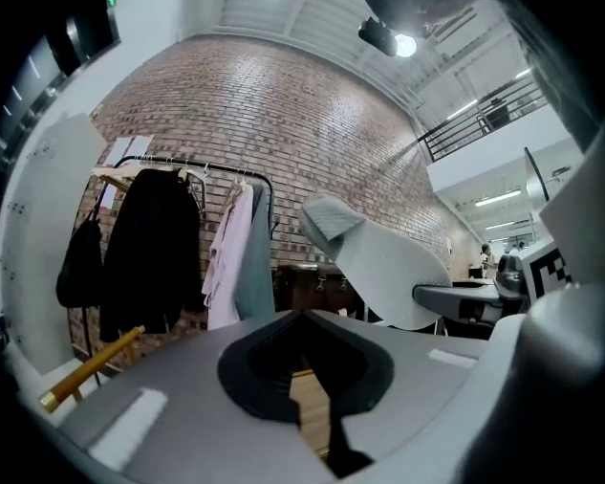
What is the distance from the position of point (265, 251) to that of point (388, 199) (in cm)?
156.8

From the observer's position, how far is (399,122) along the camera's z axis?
219.6 centimetres

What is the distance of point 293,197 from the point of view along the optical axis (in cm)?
101.4

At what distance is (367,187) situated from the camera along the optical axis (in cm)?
133.9

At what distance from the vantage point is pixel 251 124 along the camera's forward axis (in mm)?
960

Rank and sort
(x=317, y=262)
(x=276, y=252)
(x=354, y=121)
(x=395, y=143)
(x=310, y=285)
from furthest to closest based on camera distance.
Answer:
(x=395, y=143)
(x=354, y=121)
(x=317, y=262)
(x=276, y=252)
(x=310, y=285)

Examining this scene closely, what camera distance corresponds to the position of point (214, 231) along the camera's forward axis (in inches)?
30.68

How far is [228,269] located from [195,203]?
554mm

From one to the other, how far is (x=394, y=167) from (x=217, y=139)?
81.23 inches

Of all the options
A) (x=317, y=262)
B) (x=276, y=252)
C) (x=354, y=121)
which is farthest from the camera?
(x=354, y=121)

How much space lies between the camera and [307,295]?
53.0 centimetres

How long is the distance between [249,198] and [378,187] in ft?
4.709

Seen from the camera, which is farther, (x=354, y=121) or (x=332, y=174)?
(x=354, y=121)

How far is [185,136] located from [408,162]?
114.74 inches

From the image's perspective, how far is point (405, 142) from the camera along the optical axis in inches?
80.51

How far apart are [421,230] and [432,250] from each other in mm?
433

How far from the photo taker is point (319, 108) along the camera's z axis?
129.8cm

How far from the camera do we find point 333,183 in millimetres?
1171

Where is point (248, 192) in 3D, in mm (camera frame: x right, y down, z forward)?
(-197, -178, 487)

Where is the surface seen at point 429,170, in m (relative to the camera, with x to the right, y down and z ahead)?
(2.616, -1.459, 2.203)

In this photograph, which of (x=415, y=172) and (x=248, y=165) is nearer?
(x=248, y=165)

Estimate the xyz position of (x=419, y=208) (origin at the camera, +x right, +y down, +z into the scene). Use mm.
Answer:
(1711, -494, 1747)
